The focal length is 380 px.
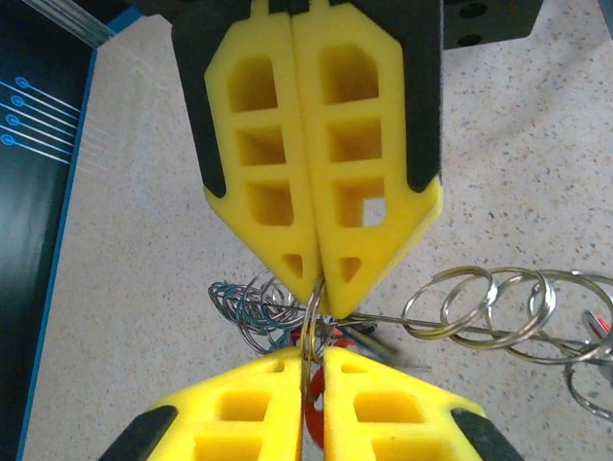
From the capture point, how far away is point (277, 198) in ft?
0.296

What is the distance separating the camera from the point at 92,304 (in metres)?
0.504

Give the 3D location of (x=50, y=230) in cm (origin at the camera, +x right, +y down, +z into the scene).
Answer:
(-42.4, -0.1, 62.1)

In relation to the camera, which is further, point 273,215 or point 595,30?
point 595,30

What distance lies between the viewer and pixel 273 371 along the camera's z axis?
81mm

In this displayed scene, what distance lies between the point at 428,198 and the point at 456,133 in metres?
0.262

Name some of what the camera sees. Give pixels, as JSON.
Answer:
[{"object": "ring", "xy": [310, 332]}]

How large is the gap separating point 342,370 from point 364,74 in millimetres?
60

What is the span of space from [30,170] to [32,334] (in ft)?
0.855

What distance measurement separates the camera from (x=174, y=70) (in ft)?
1.798

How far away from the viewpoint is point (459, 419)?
0.198 feet

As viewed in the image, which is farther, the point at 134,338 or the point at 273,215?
the point at 134,338

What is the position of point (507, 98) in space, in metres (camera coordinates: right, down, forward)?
(0.155, -0.101, 0.287)

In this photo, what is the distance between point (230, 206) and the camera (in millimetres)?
84

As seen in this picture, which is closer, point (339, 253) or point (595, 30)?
point (339, 253)

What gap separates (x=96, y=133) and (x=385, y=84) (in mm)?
680

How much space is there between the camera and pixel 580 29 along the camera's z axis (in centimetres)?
27.2

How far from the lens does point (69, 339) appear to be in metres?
0.511
